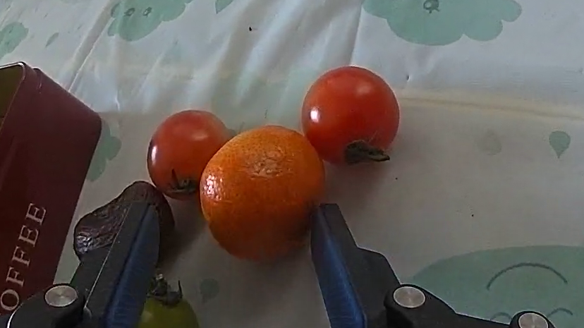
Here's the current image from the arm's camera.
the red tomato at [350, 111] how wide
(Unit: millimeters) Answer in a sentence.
The red tomato at [350, 111] measures 30 mm across.
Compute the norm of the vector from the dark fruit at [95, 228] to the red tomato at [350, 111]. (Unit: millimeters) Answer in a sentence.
The estimated distance from the red tomato at [350, 111] to the dark fruit at [95, 228] is 95 mm.
